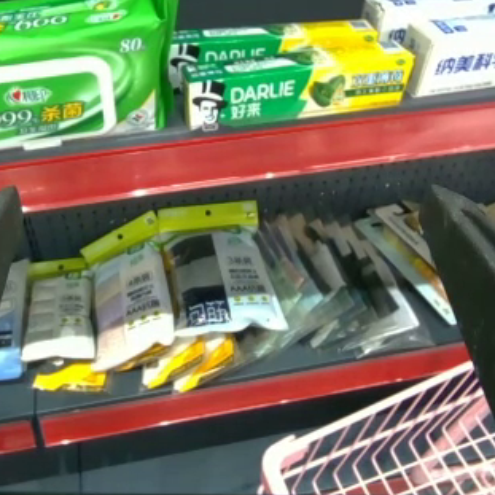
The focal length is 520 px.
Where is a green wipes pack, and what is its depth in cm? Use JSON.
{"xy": [32, 72], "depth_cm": 35.0}
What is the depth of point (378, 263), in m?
1.03
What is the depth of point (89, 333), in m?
0.80
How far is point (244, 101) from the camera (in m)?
0.42
